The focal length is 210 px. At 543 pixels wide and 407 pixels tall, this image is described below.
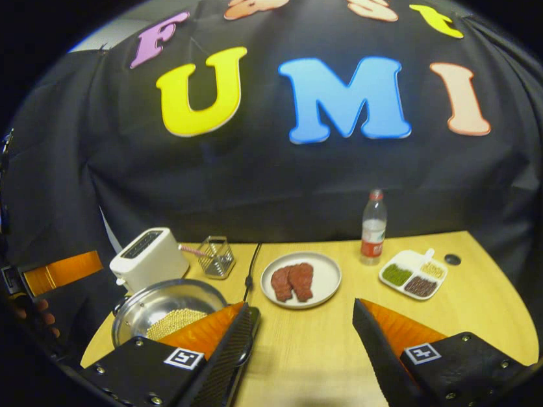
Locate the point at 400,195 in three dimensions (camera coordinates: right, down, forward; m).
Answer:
(0.390, -0.037, 0.547)

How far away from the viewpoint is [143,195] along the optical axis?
65.7 centimetres

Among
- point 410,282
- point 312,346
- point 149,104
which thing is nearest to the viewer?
point 312,346

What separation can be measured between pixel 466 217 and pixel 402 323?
2.382 feet

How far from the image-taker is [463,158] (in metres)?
0.433

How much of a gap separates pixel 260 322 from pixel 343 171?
0.507 m

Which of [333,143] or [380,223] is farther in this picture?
[333,143]

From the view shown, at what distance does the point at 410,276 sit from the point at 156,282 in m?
0.646

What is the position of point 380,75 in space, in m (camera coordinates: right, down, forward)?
(0.294, -0.435, 0.433)

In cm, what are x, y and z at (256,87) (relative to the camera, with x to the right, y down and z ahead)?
(-5.4, -39.4, 53.1)

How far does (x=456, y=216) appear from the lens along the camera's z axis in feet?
1.646

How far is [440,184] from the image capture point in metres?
0.493

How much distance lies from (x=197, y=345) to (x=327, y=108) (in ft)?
2.014

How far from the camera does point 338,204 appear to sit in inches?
24.13

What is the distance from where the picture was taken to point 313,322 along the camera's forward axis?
37.1cm

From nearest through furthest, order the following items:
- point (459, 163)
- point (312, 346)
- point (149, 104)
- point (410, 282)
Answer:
1. point (312, 346)
2. point (410, 282)
3. point (459, 163)
4. point (149, 104)

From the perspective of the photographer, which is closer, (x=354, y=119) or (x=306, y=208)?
(x=354, y=119)

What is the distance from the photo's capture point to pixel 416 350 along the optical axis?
0.050 meters

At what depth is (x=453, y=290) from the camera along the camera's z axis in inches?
12.26

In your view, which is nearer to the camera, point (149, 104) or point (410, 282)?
point (410, 282)

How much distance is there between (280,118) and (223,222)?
17.02 inches

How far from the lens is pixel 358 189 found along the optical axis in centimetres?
58.0

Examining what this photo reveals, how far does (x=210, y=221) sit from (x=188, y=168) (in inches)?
8.70
